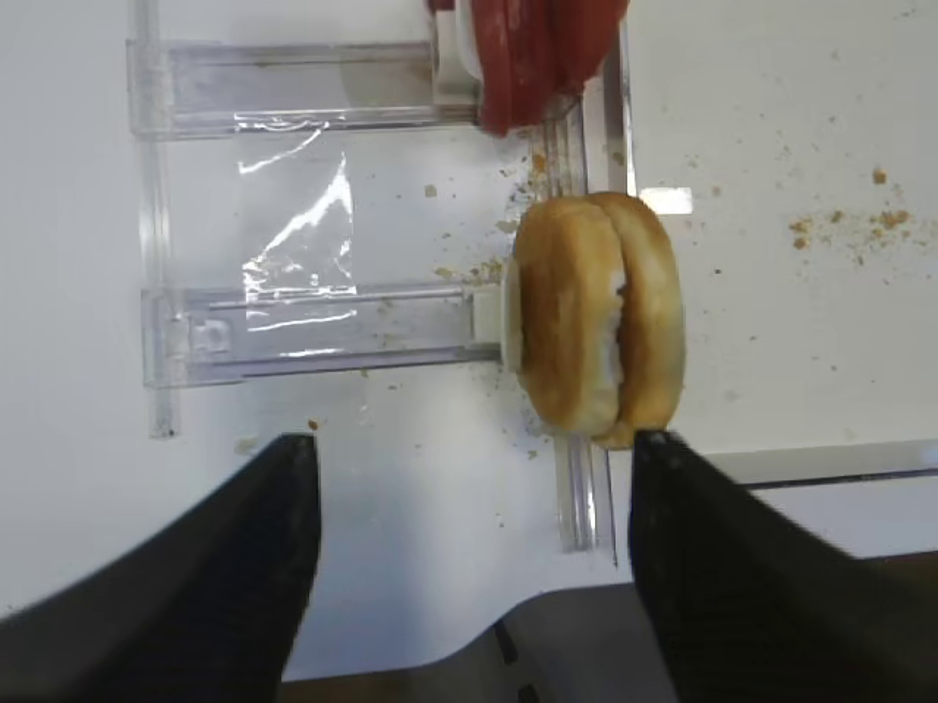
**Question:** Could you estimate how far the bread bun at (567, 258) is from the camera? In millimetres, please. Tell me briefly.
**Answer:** The z-distance from the camera to the bread bun at (567, 258) is 230mm.

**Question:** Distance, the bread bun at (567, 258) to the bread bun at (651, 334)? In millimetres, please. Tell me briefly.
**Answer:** The bread bun at (567, 258) and the bread bun at (651, 334) are 36mm apart.

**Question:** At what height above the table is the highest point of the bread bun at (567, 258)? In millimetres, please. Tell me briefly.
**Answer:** The top of the bread bun at (567, 258) is 90mm above the table.

